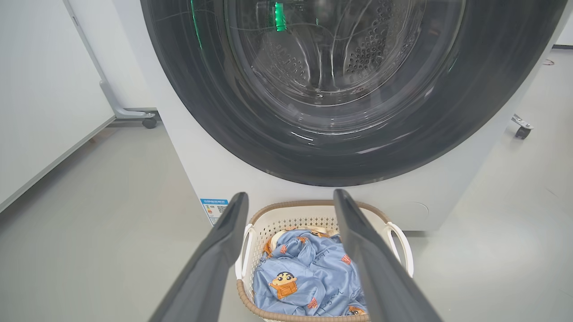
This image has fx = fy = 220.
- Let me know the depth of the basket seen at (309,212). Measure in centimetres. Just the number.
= 50.1
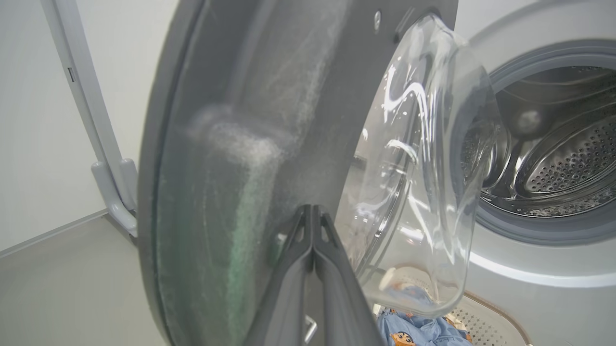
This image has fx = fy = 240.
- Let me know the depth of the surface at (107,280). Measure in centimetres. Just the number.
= 61.6
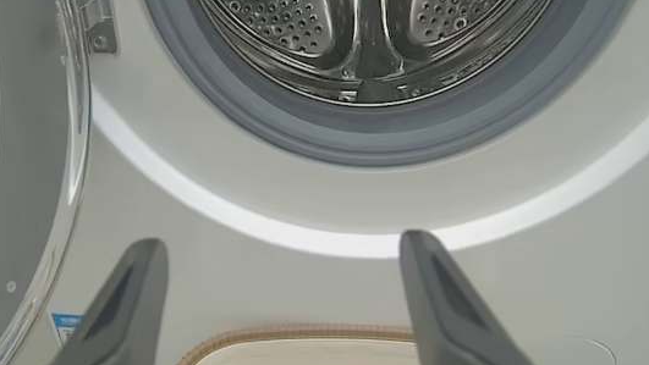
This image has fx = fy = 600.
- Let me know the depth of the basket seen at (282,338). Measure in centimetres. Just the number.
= 53.7
